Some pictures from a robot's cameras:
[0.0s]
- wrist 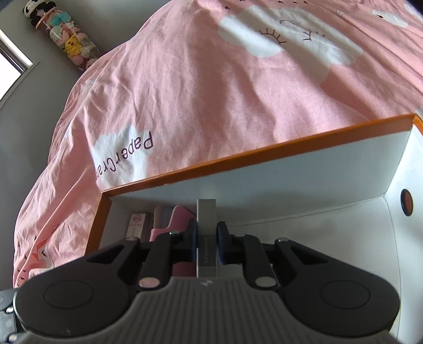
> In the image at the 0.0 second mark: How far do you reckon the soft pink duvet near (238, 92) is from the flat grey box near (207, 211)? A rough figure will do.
18 cm.
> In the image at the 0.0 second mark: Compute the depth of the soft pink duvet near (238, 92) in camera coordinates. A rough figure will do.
24 cm.
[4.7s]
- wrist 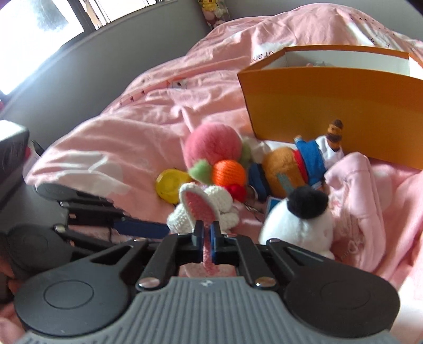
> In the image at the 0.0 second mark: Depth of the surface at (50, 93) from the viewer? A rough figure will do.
113 cm.
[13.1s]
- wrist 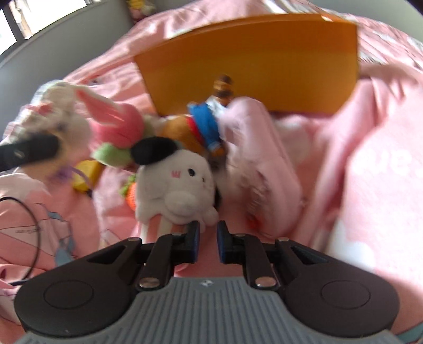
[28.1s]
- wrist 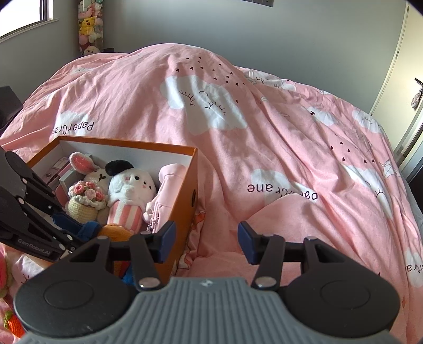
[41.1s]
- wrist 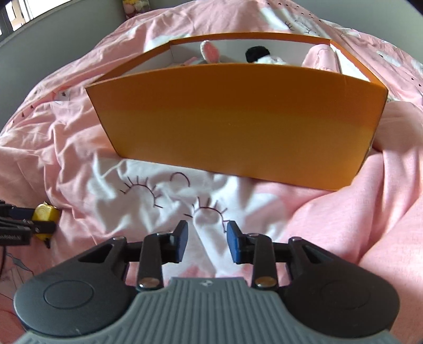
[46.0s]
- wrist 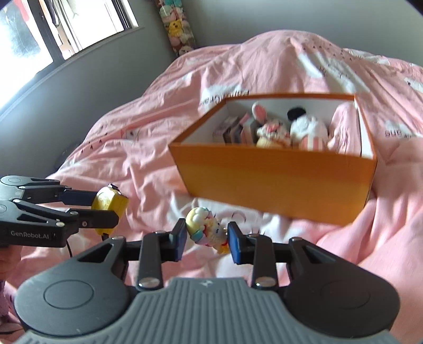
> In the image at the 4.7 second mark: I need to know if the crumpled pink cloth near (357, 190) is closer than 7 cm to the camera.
Nope.
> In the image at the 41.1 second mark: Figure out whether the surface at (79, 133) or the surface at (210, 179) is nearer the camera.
The surface at (210, 179).
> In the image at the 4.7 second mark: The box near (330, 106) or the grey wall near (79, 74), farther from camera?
The grey wall.
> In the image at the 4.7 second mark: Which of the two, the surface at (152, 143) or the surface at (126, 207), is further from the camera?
The surface at (152, 143).
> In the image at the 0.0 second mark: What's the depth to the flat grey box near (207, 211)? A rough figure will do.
13 cm.
